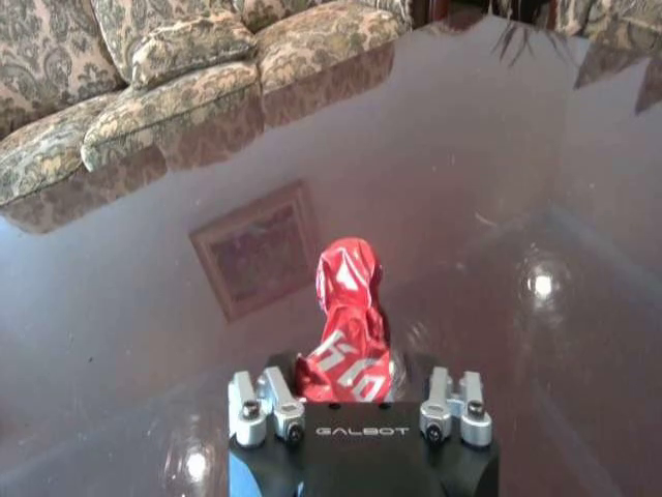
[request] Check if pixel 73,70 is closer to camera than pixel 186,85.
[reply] No.
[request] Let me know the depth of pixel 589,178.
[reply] 14.0 inches.
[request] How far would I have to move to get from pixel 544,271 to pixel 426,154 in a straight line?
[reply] 8.2 inches.
